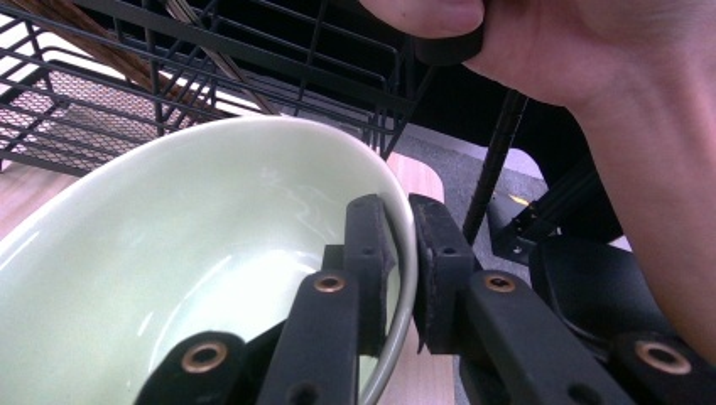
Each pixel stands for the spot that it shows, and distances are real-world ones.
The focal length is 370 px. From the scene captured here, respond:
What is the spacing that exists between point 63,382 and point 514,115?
207 millimetres

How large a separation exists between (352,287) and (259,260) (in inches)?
4.64

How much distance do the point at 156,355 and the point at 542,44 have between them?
0.596ft

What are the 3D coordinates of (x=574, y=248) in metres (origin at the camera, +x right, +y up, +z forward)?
(0.165, -0.036, 0.278)

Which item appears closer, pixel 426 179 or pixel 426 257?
pixel 426 257

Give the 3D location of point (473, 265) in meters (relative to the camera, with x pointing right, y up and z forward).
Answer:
(0.024, -0.013, 0.076)

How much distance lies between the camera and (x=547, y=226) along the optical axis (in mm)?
1197

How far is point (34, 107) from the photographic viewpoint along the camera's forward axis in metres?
0.232

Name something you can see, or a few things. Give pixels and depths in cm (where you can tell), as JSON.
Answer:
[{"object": "black wire rack", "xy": [252, 63]}, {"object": "pale green glazed ceramic bowl", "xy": [195, 245], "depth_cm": 16.5}]

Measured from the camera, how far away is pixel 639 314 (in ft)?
0.801

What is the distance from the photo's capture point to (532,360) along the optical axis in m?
0.052

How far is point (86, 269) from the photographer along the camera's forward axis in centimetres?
11.6

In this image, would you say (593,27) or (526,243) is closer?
(593,27)

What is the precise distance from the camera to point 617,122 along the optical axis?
5.44 inches

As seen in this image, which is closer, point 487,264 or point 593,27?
point 593,27

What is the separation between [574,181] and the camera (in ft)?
3.583

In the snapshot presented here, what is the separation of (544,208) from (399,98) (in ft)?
3.914

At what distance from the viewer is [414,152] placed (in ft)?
4.616
